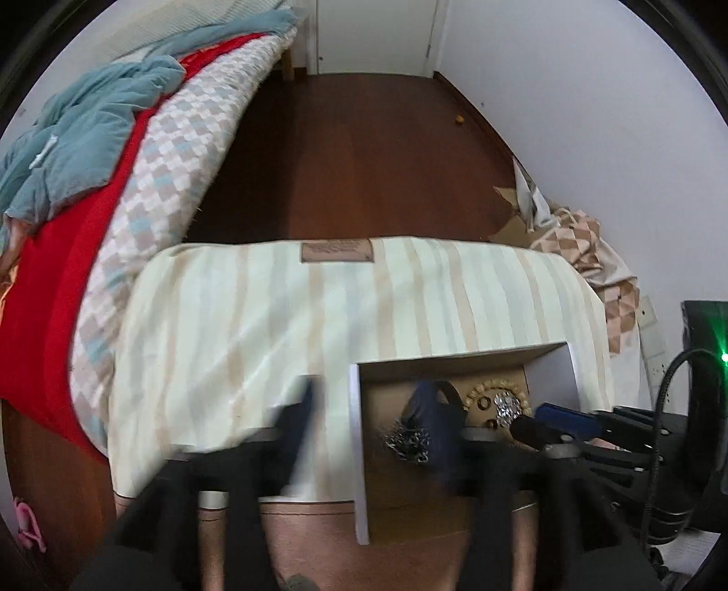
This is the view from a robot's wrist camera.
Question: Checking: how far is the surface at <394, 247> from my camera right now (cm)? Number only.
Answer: 28.9

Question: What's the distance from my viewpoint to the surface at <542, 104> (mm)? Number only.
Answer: 723

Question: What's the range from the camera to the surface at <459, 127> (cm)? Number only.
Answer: 121.8

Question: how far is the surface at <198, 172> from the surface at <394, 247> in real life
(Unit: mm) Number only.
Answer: 350

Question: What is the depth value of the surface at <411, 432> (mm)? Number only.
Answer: 202

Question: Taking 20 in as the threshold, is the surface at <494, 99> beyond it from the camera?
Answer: yes

